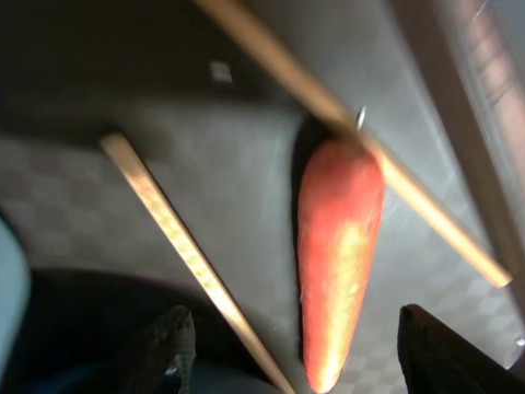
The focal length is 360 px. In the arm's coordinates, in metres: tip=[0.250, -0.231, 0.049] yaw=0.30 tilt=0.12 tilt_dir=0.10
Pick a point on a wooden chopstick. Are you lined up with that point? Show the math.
Wooden chopstick: at (238, 21)
Going straight down, the gripper lands at: (277, 214)
Error right in the image ≈ -0.011 m
Error up in the image ≈ 0.072 m
Image right, in the arm's axes = (cos(yaw), sin(yaw)) = (cos(0.30), sin(0.30)) = (0.955, 0.296)
Image up, in the arm's axes = (-sin(yaw), cos(yaw)) = (-0.296, 0.955)
Move = error right × image right + error up × image up = -0.011 × (0.955, 0.296) + 0.072 × (-0.296, 0.955) = (-0.032, 0.066) m
Target = tip + move = (0.250, -0.231) + (-0.032, 0.066) = (0.218, -0.165) m
Distance to move = √((-0.032)² + 0.066²) = 0.073 m
Lined up (within 0.02 m)? 0.073 ≥ 0.02, so no
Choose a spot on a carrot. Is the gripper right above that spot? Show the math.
Carrot: at (340, 203)
Going straight down, the gripper lands at: (277, 214)
Error right in the image ≈ 0.021 m
Error up in the image ≈ 0.016 m
Image right, in the arm's axes = (cos(yaw), sin(yaw)) = (cos(0.30), sin(0.30)) = (0.955, 0.296)
Image up, in the arm's axes = (-sin(yaw), cos(yaw)) = (-0.296, 0.955)
Move = error right × image right + error up × image up = 0.021 × (0.955, 0.296) + 0.016 × (-0.296, 0.955) = (0.015, 0.021) m
Target = tip + move = (0.250, -0.231) + (0.015, 0.021) = (0.265, -0.210) m
Distance to move = √(0.015² + 0.021²) = 0.026 m
Lined up (within 0.02 m)? 0.026 ≥ 0.02, so no
